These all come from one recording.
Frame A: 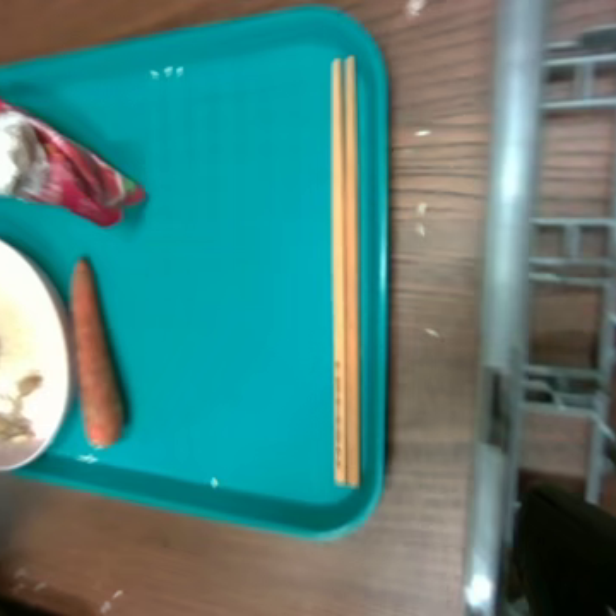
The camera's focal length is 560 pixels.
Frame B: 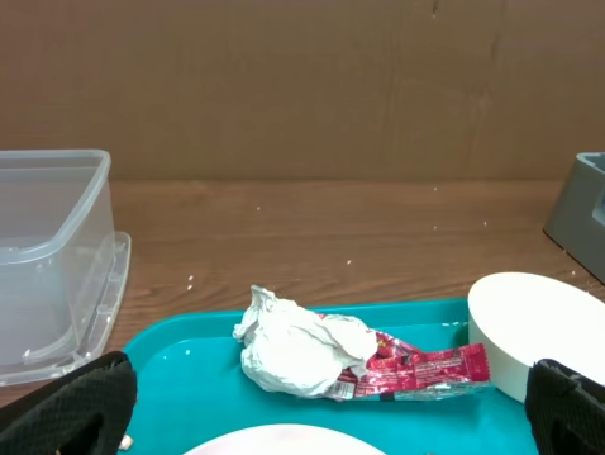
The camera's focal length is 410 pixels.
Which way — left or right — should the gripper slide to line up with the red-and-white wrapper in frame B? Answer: right
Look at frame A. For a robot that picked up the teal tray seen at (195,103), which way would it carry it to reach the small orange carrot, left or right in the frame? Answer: left
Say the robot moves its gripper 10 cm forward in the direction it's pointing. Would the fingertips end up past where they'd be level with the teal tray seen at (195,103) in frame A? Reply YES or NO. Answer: NO.
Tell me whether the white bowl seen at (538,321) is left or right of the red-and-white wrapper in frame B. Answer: right
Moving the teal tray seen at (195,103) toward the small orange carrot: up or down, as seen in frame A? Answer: down
